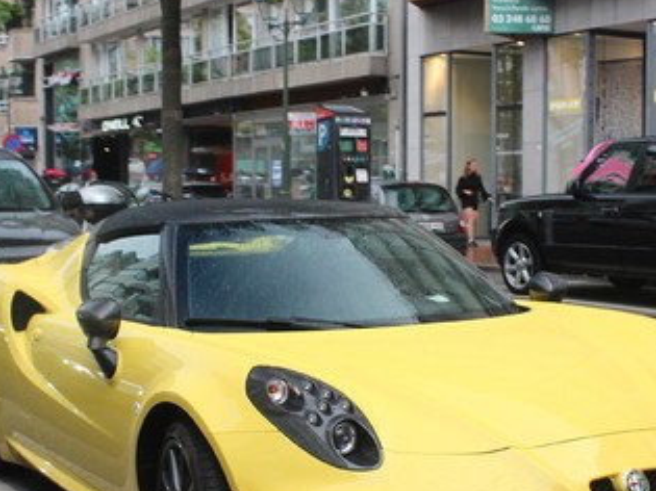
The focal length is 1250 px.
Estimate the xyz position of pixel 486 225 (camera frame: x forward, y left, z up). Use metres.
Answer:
(28.73, -3.65, 0.45)

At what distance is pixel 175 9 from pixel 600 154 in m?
5.28

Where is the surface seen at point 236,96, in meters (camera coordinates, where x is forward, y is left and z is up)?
(37.98, 2.76, 4.47)

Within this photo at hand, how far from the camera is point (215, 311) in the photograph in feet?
14.8

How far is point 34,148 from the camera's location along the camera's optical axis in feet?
186

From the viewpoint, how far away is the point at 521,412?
3.70m

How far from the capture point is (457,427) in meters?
3.61

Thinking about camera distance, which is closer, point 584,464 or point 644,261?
point 584,464

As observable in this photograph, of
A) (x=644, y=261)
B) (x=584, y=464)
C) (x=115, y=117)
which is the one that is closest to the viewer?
(x=584, y=464)

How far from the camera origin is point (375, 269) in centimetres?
483

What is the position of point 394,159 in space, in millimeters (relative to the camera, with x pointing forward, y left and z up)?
(31262, -1666, 2146)

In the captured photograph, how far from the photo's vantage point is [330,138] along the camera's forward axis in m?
25.8

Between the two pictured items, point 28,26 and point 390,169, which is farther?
point 28,26

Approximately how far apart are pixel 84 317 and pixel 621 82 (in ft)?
70.8

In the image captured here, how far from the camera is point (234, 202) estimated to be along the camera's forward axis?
17.3 ft

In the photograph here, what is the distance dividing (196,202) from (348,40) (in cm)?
2785

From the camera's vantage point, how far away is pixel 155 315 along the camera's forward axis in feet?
15.1

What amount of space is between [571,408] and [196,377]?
1.19 m

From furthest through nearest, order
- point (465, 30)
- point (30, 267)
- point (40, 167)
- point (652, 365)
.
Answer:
1. point (40, 167)
2. point (465, 30)
3. point (30, 267)
4. point (652, 365)

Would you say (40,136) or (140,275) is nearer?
(140,275)

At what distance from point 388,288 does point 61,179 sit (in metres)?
12.7

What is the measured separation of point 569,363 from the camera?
4153 millimetres

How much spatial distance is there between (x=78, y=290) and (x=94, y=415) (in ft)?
2.79
